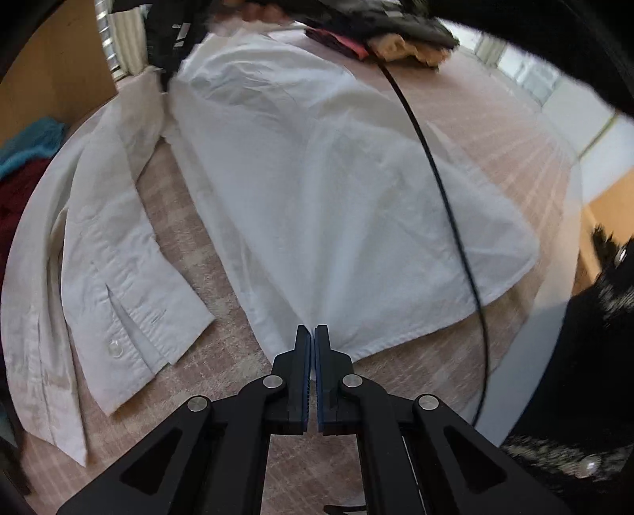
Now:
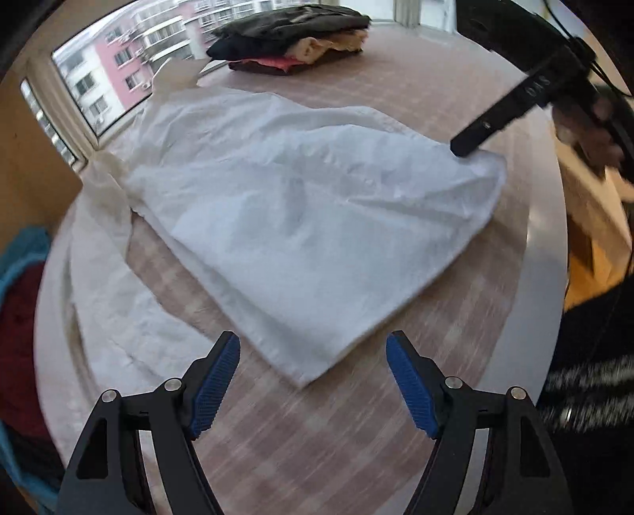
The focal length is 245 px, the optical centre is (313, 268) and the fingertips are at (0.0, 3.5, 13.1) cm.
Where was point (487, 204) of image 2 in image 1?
[504, 284]
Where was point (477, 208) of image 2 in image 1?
[492, 284]
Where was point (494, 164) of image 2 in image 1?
[528, 248]
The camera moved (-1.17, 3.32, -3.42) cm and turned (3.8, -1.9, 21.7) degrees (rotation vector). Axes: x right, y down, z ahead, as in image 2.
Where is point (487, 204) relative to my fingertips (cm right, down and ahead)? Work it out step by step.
In image 1: (504, 284)
Lens distortion: too large to triangulate
Depth by eye ≈ 16.4 cm
Right of the camera ≈ 14.8 cm
Down from the camera ≈ -5.5 cm
From the fingertips = (right, down, depth) − fingertips = (14.8, -5.5, 16.4) − (0.0, 3.5, 13.1) = (14.8, -9.0, 3.3) cm
Between the fingers? no
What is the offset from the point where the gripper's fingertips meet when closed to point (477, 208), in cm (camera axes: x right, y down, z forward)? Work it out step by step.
In image 1: (492, 284)
Lens distortion: too large to triangulate
Depth by eye ≈ 16.6 cm
Right of the camera ≈ 13.7 cm
Down from the camera ≈ -4.9 cm
From the fingertips = (right, down, depth) − fingertips = (13.7, -4.9, 16.6) − (0.0, 3.5, 13.1) = (13.7, -8.4, 3.5) cm
Between the fingers? no
